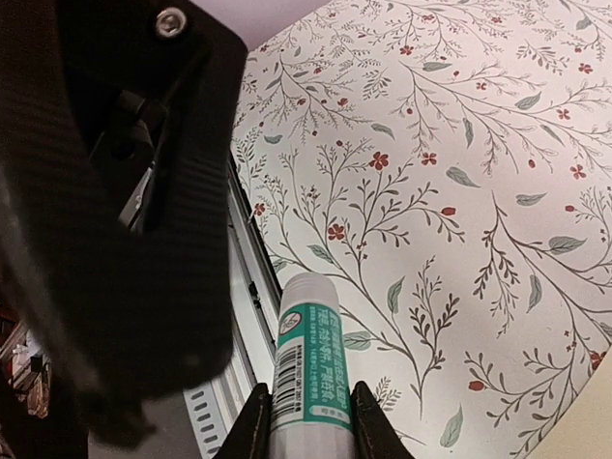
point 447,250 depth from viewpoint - 23.2 cm
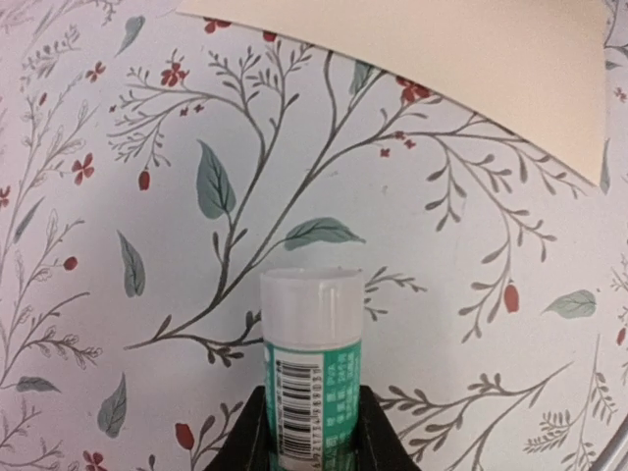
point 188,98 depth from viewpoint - 12.7 cm
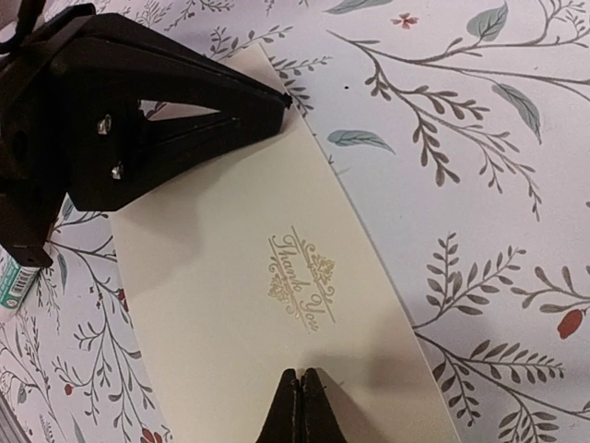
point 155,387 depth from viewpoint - 11.6 cm
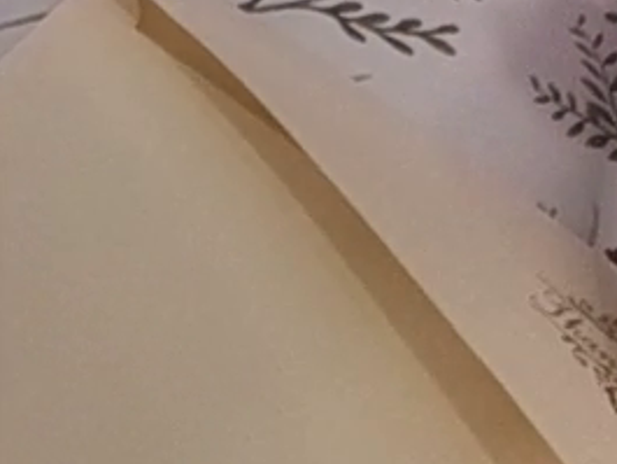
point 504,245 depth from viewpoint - 12.9 cm
